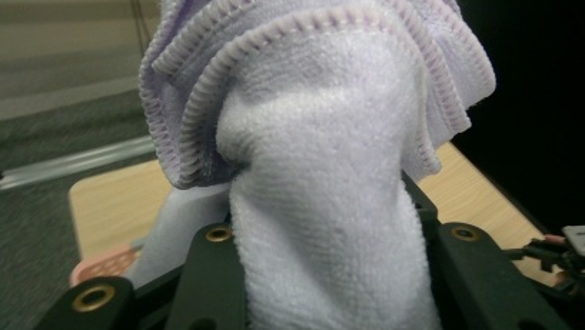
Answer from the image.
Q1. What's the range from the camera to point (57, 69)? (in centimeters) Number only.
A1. 148.5

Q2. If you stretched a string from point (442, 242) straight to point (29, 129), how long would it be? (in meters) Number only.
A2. 1.673

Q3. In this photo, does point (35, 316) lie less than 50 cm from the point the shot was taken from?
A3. No.

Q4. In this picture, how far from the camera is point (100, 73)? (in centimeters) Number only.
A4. 152.0

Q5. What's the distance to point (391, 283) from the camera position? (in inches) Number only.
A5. 2.5

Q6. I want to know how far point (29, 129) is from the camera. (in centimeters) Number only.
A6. 129.2

